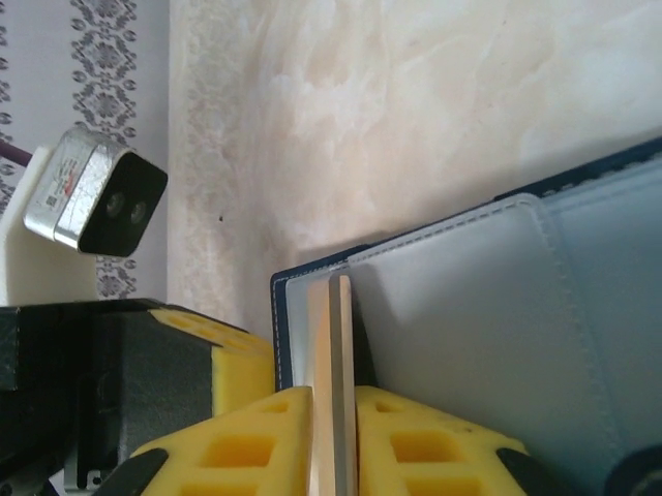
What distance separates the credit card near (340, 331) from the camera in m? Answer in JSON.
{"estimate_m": 0.093}
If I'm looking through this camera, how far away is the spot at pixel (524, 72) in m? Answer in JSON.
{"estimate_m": 0.074}
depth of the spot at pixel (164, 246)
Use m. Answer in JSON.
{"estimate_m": 0.580}
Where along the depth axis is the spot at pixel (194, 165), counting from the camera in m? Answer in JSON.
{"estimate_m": 0.354}
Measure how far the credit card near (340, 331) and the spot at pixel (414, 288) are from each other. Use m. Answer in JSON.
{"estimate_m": 0.019}
